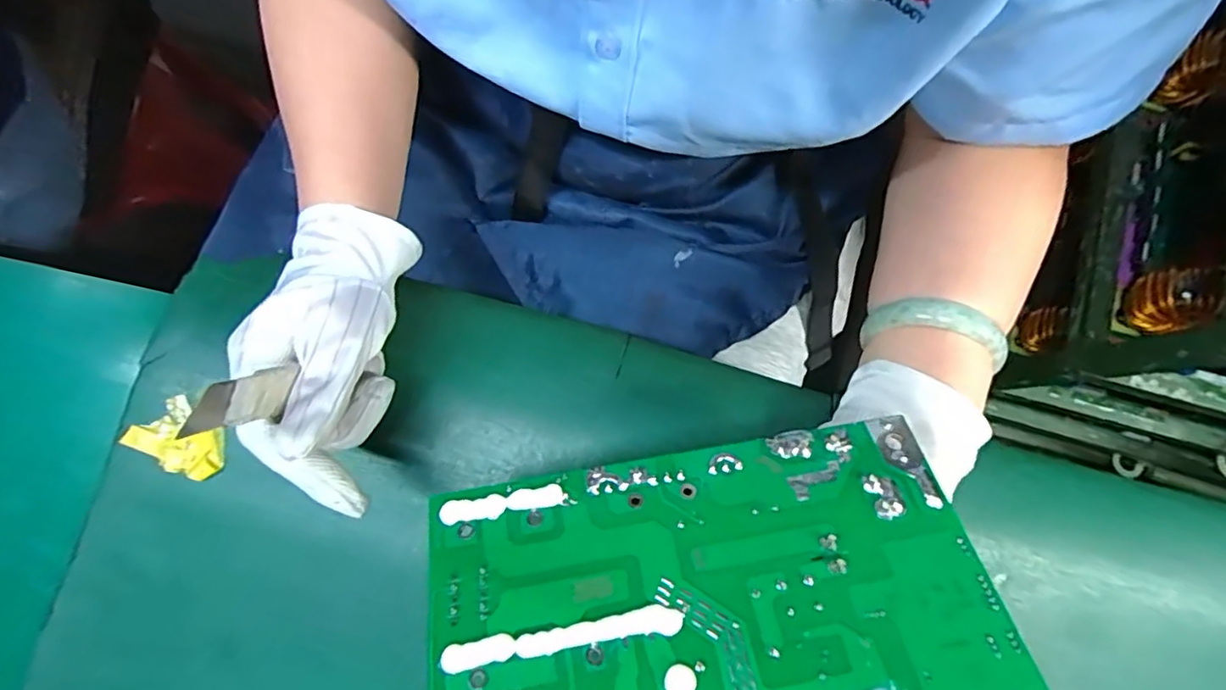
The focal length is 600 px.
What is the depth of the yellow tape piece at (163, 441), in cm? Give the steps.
Opposite edges: (130, 425), (213, 475)
Physical size ~ 5.2 cm
Size in pixels = sqrt((213 - 130)**2 + (475 - 425)**2) = 97 px
Distance = focal length * physical size / size in pixels = 600 * 5.2 / 97 = 32.2 cm
